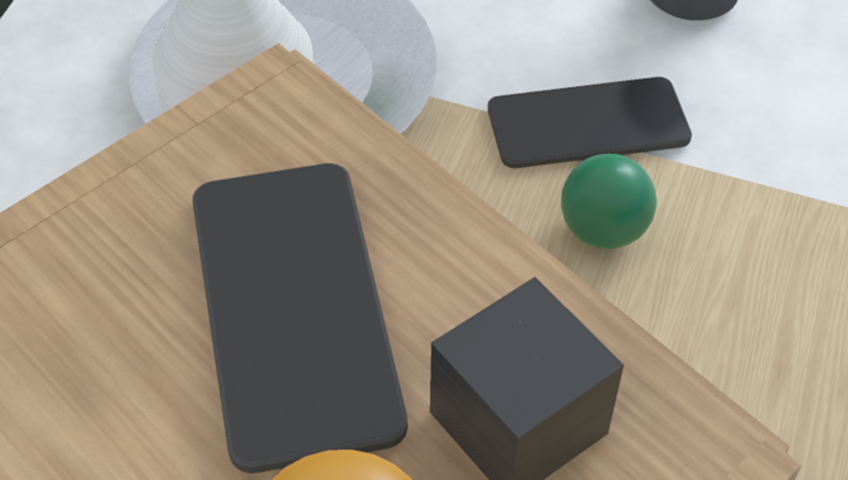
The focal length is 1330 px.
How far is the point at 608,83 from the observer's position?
103.6 cm

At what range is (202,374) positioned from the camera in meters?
0.532

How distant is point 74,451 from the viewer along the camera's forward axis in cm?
51.0

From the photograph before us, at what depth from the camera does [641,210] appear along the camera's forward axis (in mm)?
903

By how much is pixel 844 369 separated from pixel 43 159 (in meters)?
0.593

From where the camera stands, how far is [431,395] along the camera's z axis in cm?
51.1

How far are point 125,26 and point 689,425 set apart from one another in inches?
27.84

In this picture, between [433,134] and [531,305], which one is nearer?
[531,305]

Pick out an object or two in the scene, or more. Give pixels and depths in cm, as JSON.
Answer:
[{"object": "phone", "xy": [588, 122], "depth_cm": 101.0}]

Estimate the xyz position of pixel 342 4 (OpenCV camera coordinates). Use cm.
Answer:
(-6.6, -19.2, 108.7)

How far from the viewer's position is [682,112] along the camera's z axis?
1.018 meters

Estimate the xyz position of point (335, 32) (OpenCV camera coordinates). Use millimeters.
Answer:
(-71, -167, 1075)

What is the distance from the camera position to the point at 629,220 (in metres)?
0.902

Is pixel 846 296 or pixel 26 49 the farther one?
pixel 26 49

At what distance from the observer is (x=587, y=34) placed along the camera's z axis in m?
1.083

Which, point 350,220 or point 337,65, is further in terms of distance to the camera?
point 337,65

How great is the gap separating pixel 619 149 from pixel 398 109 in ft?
0.554

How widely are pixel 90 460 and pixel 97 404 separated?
0.081 feet
